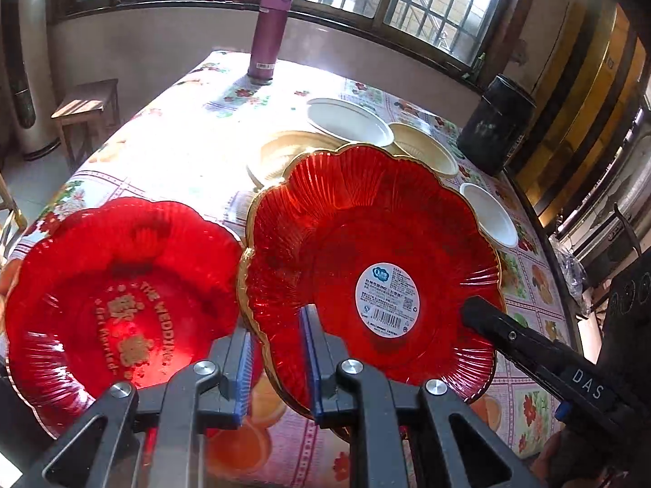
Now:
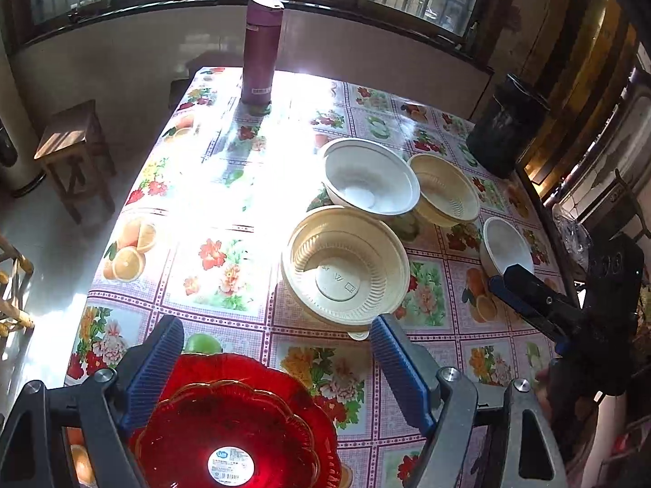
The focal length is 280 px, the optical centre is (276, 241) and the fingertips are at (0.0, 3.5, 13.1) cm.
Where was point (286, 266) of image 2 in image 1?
[252, 165]
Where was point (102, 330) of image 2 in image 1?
[69, 195]
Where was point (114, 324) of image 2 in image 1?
[81, 191]
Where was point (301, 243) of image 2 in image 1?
[271, 154]
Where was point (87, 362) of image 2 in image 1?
[44, 220]
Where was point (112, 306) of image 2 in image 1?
[86, 179]
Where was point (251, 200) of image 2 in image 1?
[234, 130]
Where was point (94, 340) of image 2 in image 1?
[58, 203]
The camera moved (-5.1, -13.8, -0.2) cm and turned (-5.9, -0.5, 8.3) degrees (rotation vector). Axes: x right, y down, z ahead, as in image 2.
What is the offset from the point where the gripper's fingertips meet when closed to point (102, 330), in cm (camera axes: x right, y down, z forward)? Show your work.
In image 1: (69, 195)
Lens distortion: too large to triangulate
Depth ≈ 24.8 cm
Right of the camera ≈ -18.8 cm
Down from the camera ≈ 9.5 cm
From the fingertips = (right, down, depth) − fingertips = (-18.8, 9.5, 24.8) − (0.0, 3.5, 13.1) = (-18.8, 6.0, 11.7) cm
Between the fingers? no
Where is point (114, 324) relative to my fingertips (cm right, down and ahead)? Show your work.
In image 1: (81, 191)
Lens distortion: too large to triangulate
Depth ≈ 25.4 cm
Right of the camera ≈ -17.4 cm
Down from the camera ≈ 8.8 cm
From the fingertips = (right, down, depth) − fingertips = (-17.4, 8.8, 25.4) − (0.0, 3.5, 13.1) = (-17.4, 5.3, 12.3) cm
Between the fingers? no
